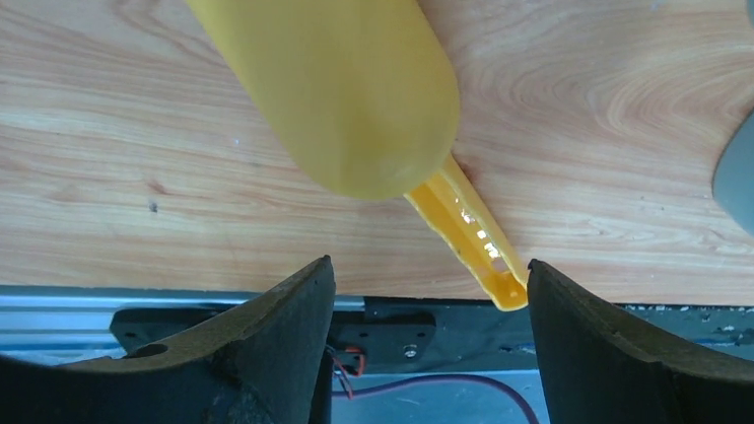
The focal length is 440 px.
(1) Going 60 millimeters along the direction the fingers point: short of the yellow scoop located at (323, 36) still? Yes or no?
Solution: no
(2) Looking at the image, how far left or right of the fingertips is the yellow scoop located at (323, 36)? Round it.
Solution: That's 0.03 meters to the left.
